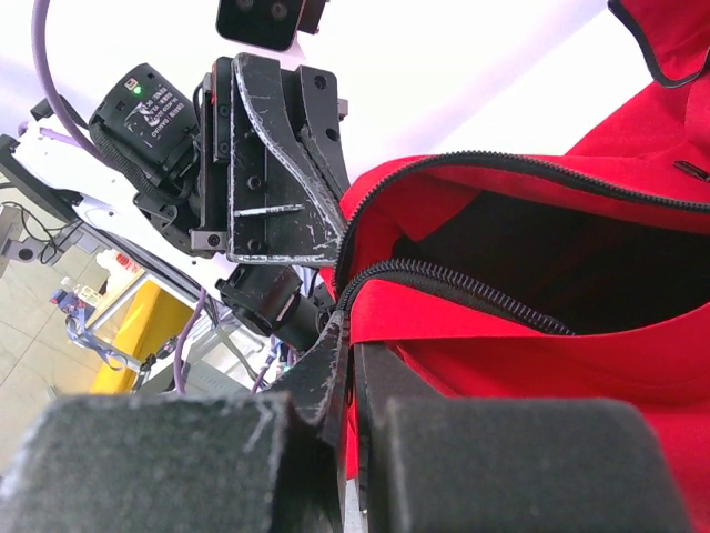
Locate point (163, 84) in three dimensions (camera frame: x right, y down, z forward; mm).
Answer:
(-120, -115, 266)

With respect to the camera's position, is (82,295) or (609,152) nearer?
(609,152)

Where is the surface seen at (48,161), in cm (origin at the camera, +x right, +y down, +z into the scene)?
(-29.3, -10.3, 40.6)

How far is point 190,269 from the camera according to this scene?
485 mm

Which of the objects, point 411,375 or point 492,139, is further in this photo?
point 492,139

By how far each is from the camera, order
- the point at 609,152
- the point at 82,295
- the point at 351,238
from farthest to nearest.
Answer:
the point at 82,295 → the point at 609,152 → the point at 351,238

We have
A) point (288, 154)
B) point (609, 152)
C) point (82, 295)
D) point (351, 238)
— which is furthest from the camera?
point (82, 295)

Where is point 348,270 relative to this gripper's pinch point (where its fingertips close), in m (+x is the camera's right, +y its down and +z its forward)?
(-0.001, -0.017, 0.002)

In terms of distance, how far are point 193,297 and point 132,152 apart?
0.604 metres

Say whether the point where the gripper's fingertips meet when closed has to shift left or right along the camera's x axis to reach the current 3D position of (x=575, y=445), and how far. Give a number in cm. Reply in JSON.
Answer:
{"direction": "right", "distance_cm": 1.8}

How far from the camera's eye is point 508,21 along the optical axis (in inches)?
26.08

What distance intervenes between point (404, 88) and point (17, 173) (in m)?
0.538

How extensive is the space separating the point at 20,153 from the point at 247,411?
0.506m

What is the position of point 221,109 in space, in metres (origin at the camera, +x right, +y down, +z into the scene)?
(-0.066, -0.078, 0.209)

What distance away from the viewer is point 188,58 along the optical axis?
0.650m

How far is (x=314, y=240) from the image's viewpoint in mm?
176

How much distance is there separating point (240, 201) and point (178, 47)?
0.567 m

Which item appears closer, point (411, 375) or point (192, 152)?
point (411, 375)

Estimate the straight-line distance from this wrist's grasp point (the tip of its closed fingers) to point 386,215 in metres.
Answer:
0.040

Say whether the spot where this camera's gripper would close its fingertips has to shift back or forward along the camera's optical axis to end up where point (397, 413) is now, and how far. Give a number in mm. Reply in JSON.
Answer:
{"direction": "back", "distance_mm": 115}

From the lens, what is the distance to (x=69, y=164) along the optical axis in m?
0.401

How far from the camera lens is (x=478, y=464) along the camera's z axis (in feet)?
0.102

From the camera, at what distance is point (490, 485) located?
0.099ft

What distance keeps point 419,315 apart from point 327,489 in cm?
6.4

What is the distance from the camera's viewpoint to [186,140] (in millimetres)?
271

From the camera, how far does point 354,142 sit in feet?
2.439

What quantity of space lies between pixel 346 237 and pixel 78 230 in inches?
30.38
